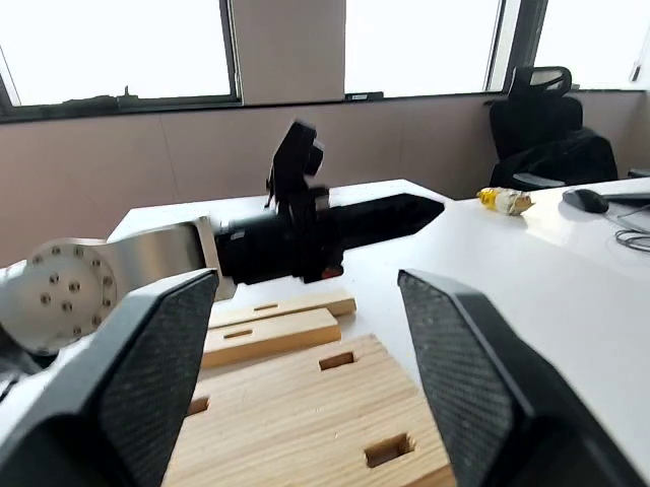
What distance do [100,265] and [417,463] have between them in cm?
23.9

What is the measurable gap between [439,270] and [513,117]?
147.0 cm

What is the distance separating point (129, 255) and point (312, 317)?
20.2 centimetres

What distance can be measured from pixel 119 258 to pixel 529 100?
1.901 m

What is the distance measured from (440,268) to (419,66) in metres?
1.553

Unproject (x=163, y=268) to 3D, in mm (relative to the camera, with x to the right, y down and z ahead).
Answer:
(-99, 5, 201)

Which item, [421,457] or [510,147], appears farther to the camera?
[510,147]

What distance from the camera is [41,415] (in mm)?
49

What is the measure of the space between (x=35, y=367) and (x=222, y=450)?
133 mm

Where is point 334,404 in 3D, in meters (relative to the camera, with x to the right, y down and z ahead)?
(0.016, 0.113, 0.243)

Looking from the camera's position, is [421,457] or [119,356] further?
[421,457]

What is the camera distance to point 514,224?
606mm

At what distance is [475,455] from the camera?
0.204 ft

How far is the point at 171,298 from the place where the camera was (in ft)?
0.255

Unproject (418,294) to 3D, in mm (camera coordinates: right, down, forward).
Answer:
(30, 10, 90)

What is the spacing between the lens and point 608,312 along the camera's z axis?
362 millimetres

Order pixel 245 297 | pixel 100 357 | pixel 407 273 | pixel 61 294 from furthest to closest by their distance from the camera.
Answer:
1. pixel 245 297
2. pixel 61 294
3. pixel 407 273
4. pixel 100 357

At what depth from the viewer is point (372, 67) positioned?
1.529m

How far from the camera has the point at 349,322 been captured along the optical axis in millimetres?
375

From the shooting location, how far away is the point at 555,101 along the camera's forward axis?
1.482 metres

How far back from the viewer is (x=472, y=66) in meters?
1.676

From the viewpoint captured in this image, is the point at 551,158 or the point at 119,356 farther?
the point at 551,158

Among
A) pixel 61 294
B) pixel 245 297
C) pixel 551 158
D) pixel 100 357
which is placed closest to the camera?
pixel 100 357
